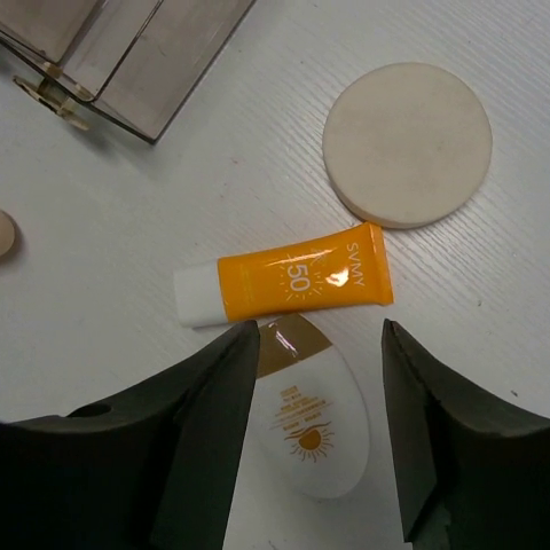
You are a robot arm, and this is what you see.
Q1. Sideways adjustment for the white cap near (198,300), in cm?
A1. 6.8 centimeters to the left, approximately.

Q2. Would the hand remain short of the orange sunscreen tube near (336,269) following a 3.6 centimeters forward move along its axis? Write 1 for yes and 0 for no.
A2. 1

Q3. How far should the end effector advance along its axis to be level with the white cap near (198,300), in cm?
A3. 6.1 centimeters in the pointing direction.

